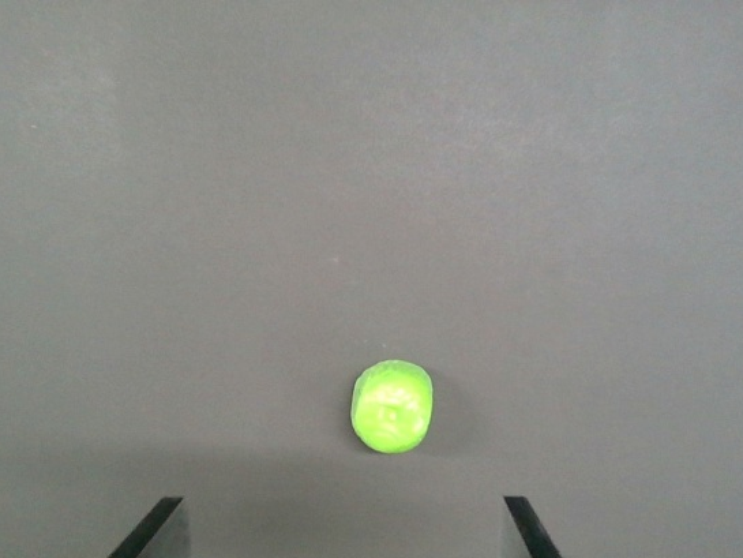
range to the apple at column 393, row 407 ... 16 inches
